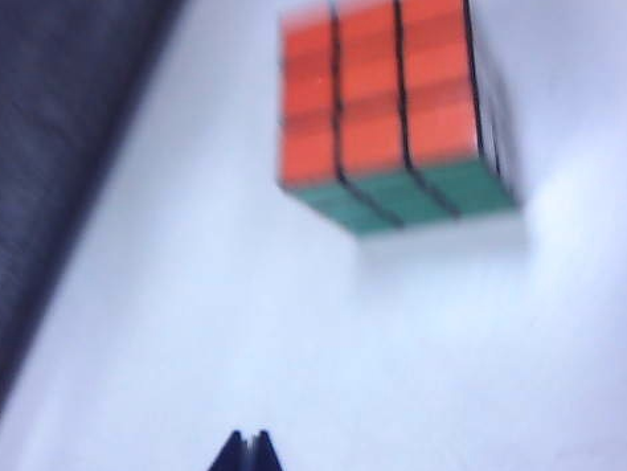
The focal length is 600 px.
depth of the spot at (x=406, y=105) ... 16.3 cm
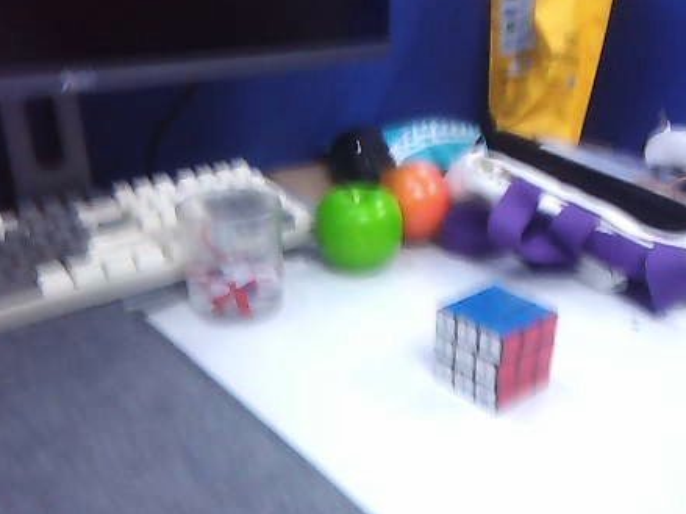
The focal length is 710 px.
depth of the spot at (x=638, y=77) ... 89.0 cm
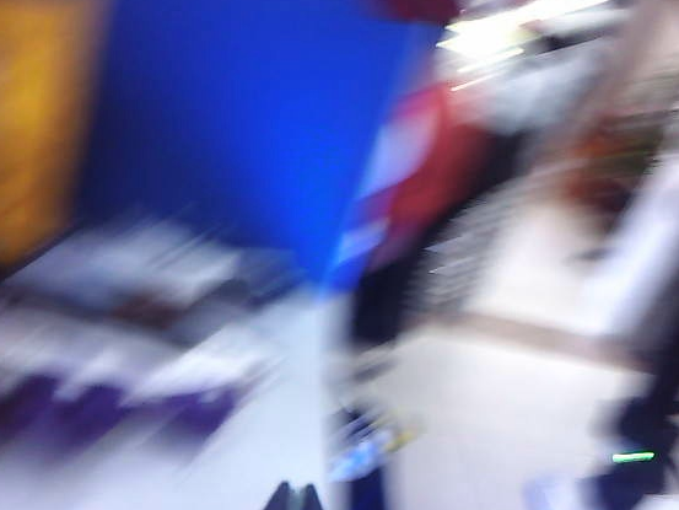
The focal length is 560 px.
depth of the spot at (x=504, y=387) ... 211.2 cm
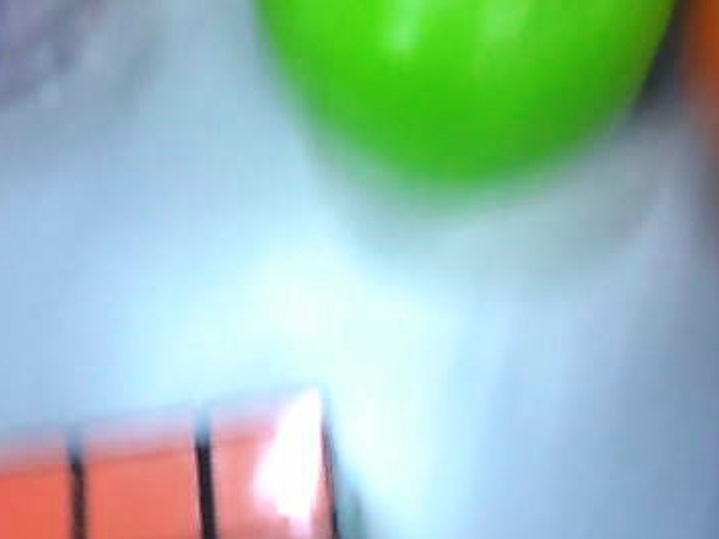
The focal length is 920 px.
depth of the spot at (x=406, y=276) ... 20.8 cm
